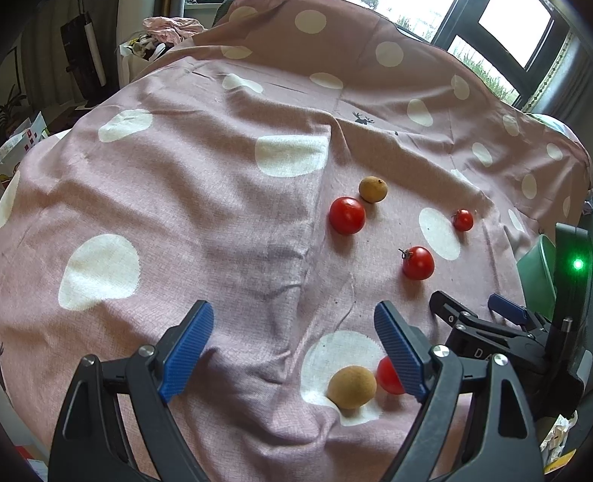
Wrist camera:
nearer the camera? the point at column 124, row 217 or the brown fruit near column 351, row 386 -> brown fruit near column 351, row 386
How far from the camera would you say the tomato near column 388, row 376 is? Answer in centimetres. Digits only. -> 11
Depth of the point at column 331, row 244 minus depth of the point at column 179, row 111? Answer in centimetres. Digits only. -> -3
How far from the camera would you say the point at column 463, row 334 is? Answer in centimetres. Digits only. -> 10
